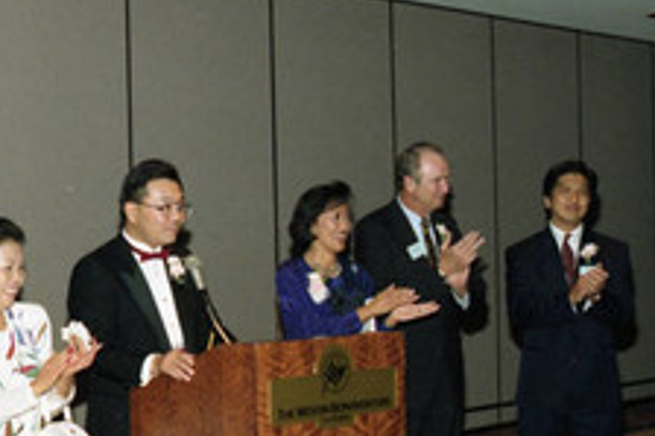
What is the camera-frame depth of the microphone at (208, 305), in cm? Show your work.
Opposite edges: (180, 251), (224, 344)
True size across the line of sight ≈ 32.4 cm
Size in pixels = √((224 - 180)² + (344 - 251)²) = 103 px
Focal length ≈ 1320 px
Distance = focal length × true size / size in pixels = 1320 × 32.4 / 103 = 415.2 cm
